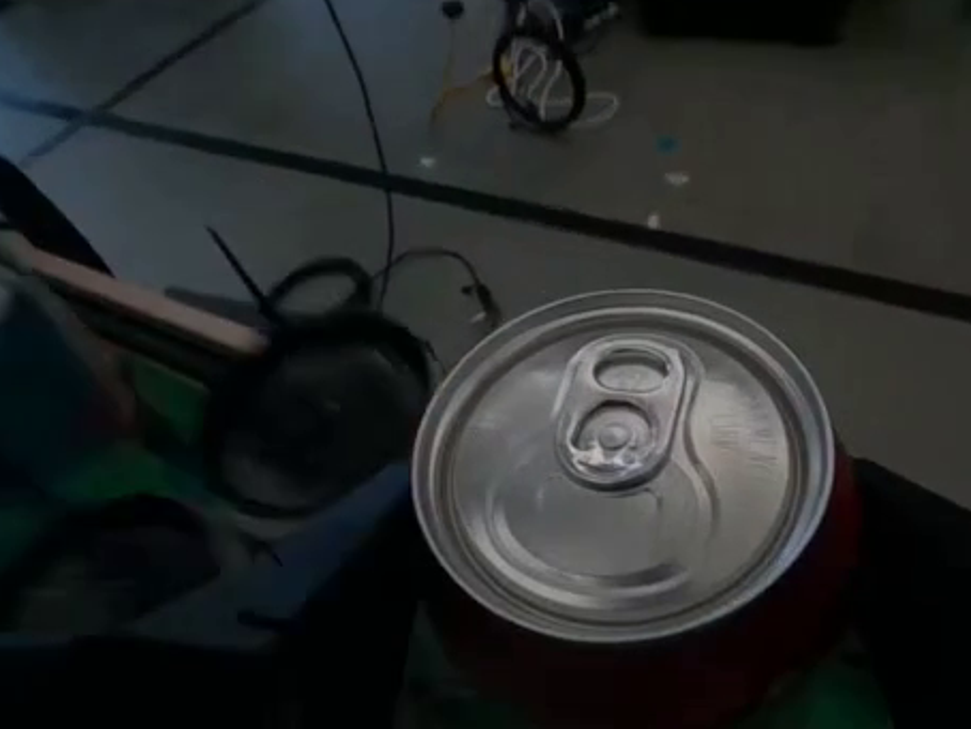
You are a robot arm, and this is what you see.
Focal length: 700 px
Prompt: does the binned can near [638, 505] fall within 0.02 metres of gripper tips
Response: no

